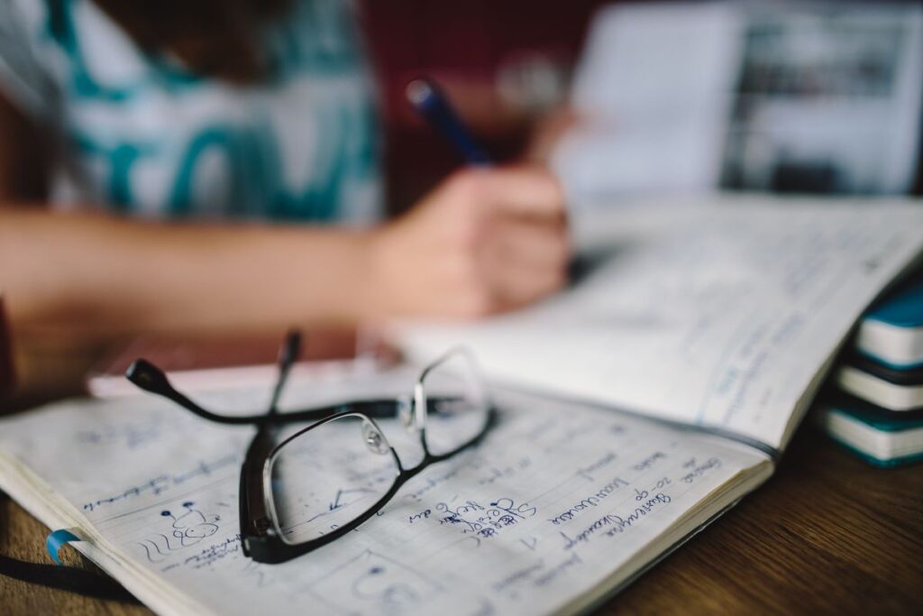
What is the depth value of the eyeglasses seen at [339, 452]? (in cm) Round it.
35
